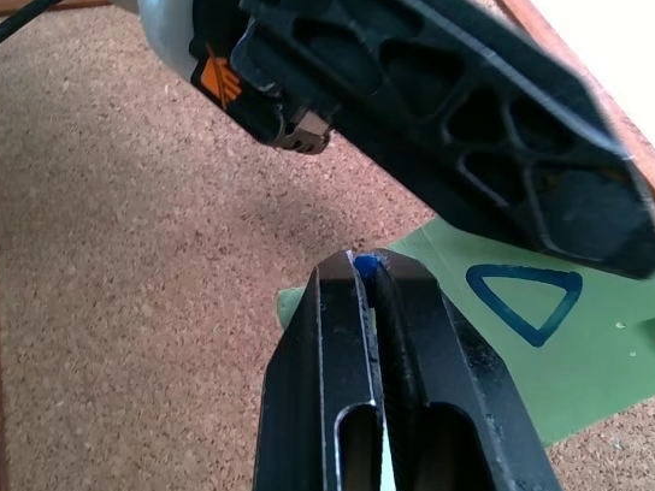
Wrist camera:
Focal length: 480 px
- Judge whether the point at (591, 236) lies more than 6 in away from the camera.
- No.
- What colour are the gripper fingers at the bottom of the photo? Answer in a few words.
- Black
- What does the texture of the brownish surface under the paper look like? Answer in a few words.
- Speckled, like cork
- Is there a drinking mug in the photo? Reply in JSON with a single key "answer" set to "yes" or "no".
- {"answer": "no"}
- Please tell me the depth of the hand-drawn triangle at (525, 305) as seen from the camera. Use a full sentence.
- Looking through the camera, the hand-drawn triangle at (525, 305) is about 4.0 in away.
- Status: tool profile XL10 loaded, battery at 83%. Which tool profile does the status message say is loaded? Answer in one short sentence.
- The loaded tool profile is XL10.
